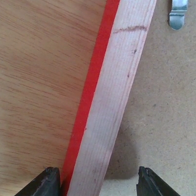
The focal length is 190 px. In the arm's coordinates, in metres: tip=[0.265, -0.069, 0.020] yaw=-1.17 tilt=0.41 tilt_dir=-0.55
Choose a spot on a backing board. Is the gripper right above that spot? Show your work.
Backing board: pixel (187, 91)
Spot straight below the gripper: (99, 178)
Gap right in the picture ≈ 0.060 m
Gap up in the picture ≈ 0.041 m
Picture right, in the arm's axes = (cos(yaw), sin(yaw)) = (cos(-1.17), sin(-1.17)) = (0.390, -0.921)
Picture up, in the arm's axes = (-sin(yaw), cos(yaw)) = (0.921, 0.390)
Move = gap right · picture right + gap up · picture up = 0.060 · (0.390, -0.921) + 0.041 · (0.921, 0.390) = (0.061, -0.039) m
Target = tip + move = (0.265, -0.069) + (0.061, -0.039) = (0.326, -0.108) m
Length of the move = √(0.061² + (-0.039)²) = 0.072 m
Lined up (within 0.02 m)? 0.072 ≥ 0.02, so no
